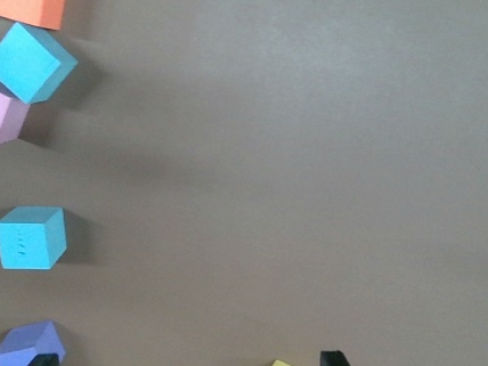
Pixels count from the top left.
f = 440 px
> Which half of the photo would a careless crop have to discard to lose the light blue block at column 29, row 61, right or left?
left
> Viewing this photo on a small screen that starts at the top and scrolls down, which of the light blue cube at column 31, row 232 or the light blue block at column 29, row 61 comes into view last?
the light blue cube
